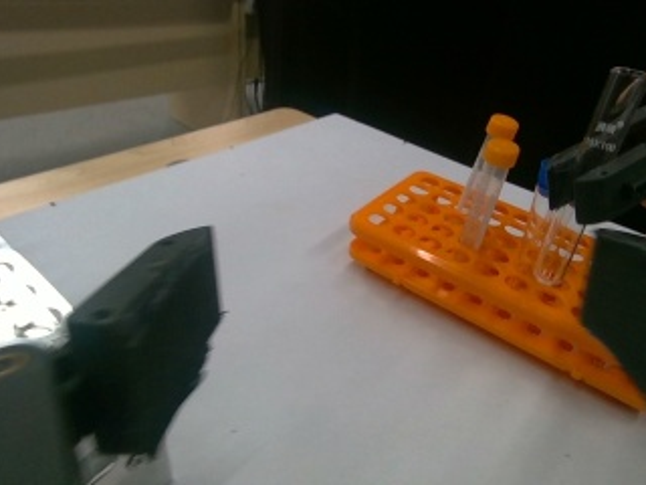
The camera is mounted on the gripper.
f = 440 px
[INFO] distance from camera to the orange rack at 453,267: 30 centimeters
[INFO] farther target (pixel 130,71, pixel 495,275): pixel 130,71
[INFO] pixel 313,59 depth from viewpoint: 147 centimeters
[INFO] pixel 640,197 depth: 18 centimeters
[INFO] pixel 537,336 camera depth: 29 centimeters
